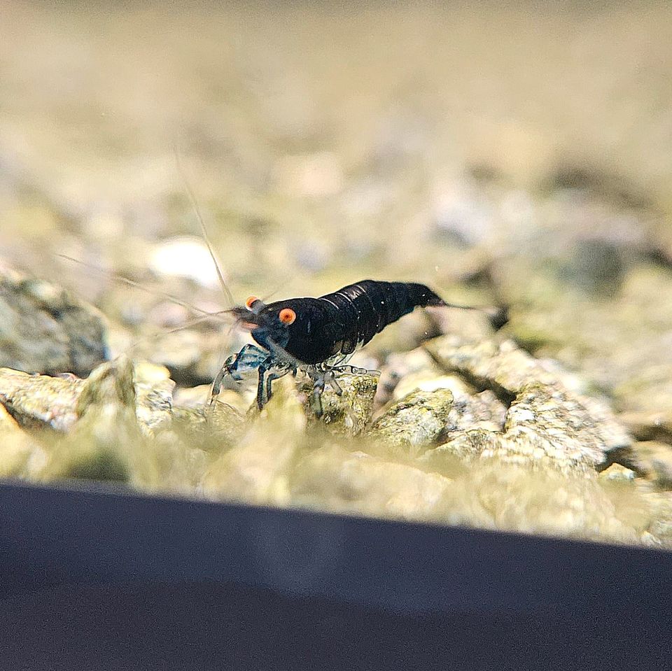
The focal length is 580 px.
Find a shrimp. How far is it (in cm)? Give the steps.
Position in the image: (317, 332)
Edges: (212, 385), (472, 307)
Size in the image = √((472 − 212)² + (385 − 307)²) = 271 px
Real size ≈ 2.1 cm
Distance = focal length × real size / size in the image = 580 × 2.1 / 271 = 4.5 cm
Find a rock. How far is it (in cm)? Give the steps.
Position in the image: (537, 401)
Edges: (438, 338), (621, 451)
Size in the image = √((621 − 438)² + (451 − 338)²) = 215 px
Real size ≈ 1.5 cm
Distance = focal length × real size / size in the image = 580 × 1.5 / 215 = 4.0 cm
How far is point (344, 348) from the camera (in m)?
0.047
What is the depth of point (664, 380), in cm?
4.1
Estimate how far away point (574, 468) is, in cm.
3.5
